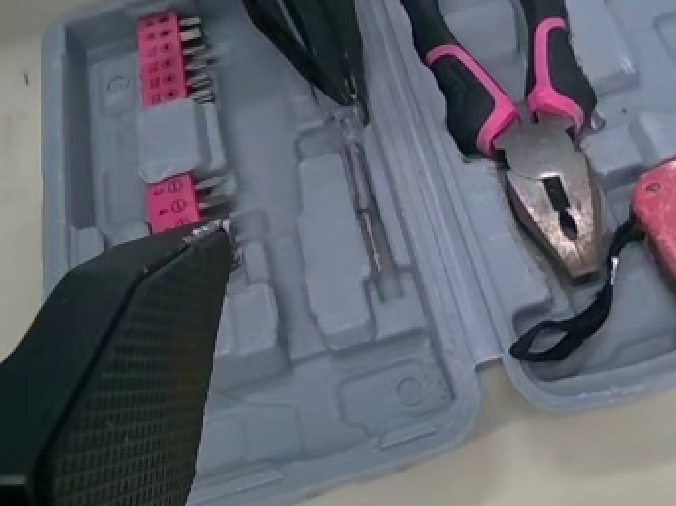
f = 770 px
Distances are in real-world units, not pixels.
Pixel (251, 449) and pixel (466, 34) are 6.3 inches apart.
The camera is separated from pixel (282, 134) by 10.6 inches.
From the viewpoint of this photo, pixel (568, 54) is 10.0 inches away.
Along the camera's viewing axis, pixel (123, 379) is 2.8 inches out.
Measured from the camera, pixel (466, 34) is 10.8 inches away.
